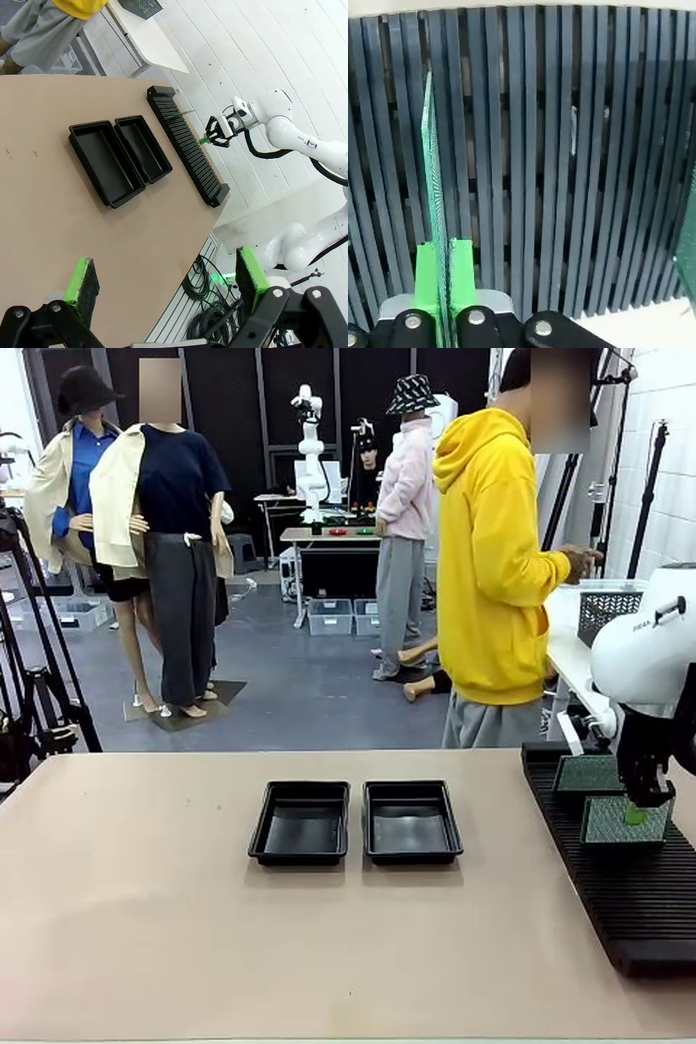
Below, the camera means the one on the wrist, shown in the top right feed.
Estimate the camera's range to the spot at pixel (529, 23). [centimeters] 15.8 cm
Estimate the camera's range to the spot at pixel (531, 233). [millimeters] 201 mm
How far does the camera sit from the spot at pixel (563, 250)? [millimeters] 215 mm
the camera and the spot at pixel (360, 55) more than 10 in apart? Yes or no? no
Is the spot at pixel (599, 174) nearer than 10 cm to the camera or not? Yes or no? no
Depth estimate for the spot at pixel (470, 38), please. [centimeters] 15.5 cm
